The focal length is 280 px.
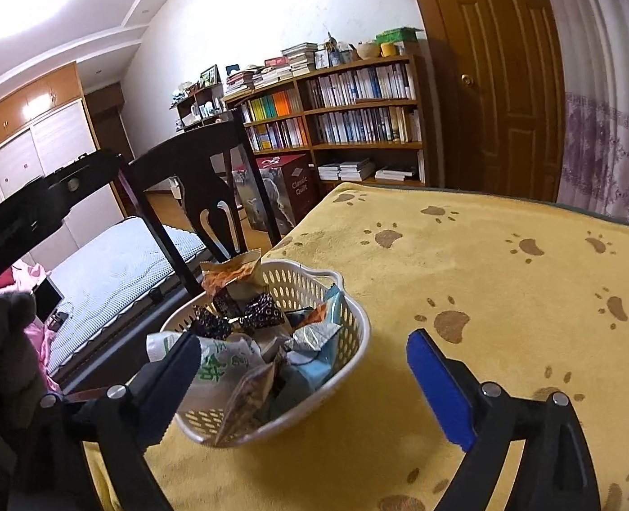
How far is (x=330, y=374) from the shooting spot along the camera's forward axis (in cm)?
18.6

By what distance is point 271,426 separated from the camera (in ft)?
0.47

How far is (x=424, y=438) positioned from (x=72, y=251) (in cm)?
417.4

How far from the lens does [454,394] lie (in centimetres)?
7.2

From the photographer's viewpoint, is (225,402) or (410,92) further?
(410,92)

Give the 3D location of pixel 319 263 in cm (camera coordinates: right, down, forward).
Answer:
(0.7, 1.1, 37.7)

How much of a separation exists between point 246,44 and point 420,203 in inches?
92.58

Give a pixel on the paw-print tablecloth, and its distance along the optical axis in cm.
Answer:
[509,284], 27.5 cm

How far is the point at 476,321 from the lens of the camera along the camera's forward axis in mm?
251

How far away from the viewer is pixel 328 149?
1.93m

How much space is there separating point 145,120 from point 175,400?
16.499ft

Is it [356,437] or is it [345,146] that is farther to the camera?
[345,146]

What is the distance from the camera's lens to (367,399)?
0.22 meters

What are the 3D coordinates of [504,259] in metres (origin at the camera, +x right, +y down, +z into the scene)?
(0.255, 0.005, 0.308)

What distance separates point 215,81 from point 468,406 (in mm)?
3014

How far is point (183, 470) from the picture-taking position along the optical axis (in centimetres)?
16.8

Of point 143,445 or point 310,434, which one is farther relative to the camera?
point 310,434

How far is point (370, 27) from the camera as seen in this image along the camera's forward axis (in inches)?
50.41
